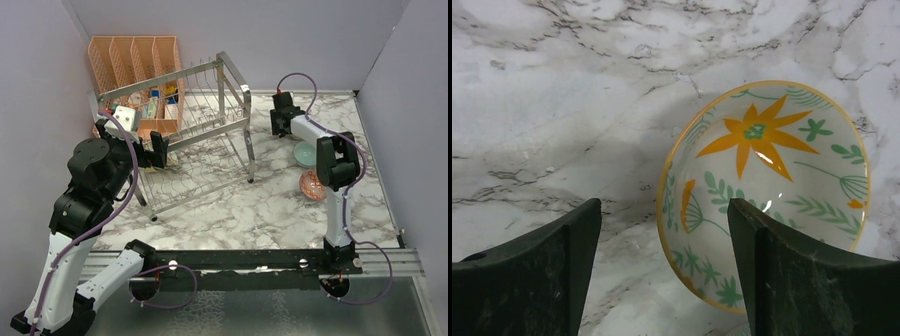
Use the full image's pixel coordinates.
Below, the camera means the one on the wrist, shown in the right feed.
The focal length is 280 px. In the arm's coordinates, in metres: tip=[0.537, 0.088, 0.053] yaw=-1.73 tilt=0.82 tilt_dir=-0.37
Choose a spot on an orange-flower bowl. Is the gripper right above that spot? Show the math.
Orange-flower bowl: at (767, 189)
Going straight down, the gripper lands at: (664, 203)
Error right in the image ~ 0.074 m
Error up in the image ~ 0.001 m
Image right, in the arm's axes = (cos(yaw), sin(yaw)) = (cos(-1.73), sin(-1.73)) = (-0.159, -0.987)
Image up, in the arm's axes = (-sin(yaw), cos(yaw)) = (0.987, -0.159)
Move = error right * image right + error up * image up = 0.074 * (-0.159, -0.987) + 0.001 * (0.987, -0.159) = (-0.011, -0.073) m
New position = tip + move = (0.537, 0.088) + (-0.011, -0.073) = (0.526, 0.015) m
Distance to move = sqrt((-0.011)**2 + (-0.073)**2) = 0.074 m
Lined up (within 0.02 m)? 0.074 >= 0.02, so no
